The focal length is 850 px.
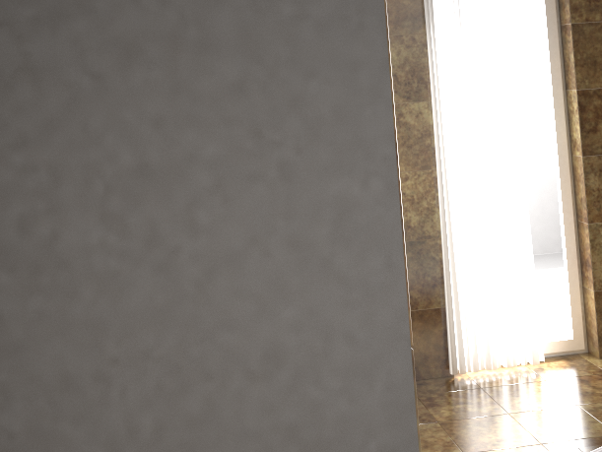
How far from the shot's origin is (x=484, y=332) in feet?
15.2

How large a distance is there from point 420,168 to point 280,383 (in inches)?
159

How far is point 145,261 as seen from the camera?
1.69ft

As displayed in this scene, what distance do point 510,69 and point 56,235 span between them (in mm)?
4237

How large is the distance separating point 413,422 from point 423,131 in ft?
13.2

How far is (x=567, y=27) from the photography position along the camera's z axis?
4573 millimetres

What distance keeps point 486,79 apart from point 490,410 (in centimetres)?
162

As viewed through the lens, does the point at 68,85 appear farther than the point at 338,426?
No

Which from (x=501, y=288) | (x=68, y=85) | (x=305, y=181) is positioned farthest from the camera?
(x=501, y=288)

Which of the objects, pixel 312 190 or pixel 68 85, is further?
pixel 312 190

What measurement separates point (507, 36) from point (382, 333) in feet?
13.7

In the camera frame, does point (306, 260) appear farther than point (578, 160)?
No

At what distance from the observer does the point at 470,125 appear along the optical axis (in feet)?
14.8

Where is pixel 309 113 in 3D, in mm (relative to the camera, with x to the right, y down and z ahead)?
(6, -68, 518)

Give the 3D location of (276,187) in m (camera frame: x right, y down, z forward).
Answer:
(-0.01, -0.02, 0.52)

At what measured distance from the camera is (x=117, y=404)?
0.53 m

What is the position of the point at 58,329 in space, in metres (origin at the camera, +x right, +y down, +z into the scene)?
(-0.14, 0.06, 0.51)

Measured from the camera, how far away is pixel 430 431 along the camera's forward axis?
4056 millimetres

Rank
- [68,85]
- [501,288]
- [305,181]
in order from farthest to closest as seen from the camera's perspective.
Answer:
[501,288], [305,181], [68,85]

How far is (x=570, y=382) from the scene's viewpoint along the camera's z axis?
453cm

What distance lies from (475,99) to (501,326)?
118 cm

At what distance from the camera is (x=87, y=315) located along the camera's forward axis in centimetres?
52

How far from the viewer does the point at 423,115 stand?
14.7ft
